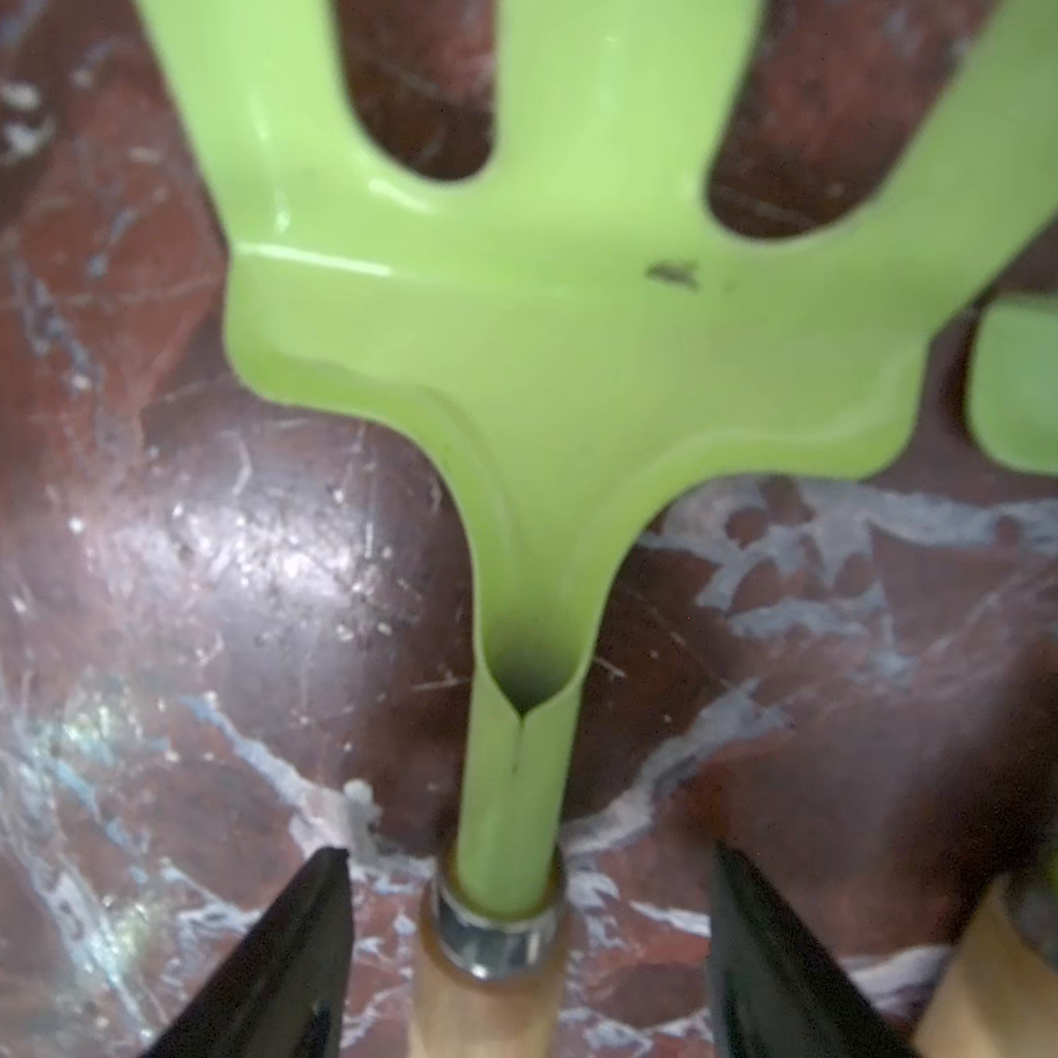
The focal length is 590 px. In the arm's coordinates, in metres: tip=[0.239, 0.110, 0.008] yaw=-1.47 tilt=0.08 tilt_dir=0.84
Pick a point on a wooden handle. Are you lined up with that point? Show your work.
Wooden handle: at (1003, 1008)
Where the gripper would land: (528, 850)
Offset right in the image ≈ 0.069 m
Offset up in the image ≈ -0.007 m
Image right, in the arm's axes = (cos(yaw), sin(yaw)) = (cos(-1.47), sin(-1.47)) = (0.101, -0.995)
Image up, in the arm's axes = (-sin(yaw), cos(yaw)) = (0.995, 0.101)
Move = offset right × image right + offset up × image up = 0.069 × (0.101, -0.995) + (-0.007) × (0.995, 0.101) = (0.000, -0.069) m
Goal = tip + move = (0.239, 0.110) + (0.000, -0.069) = (0.239, 0.041) m
Length of the move = √(0.000² + (-0.069)²) = 0.069 m
Lined up (within 0.02 m)? 0.069 ≥ 0.02, so no
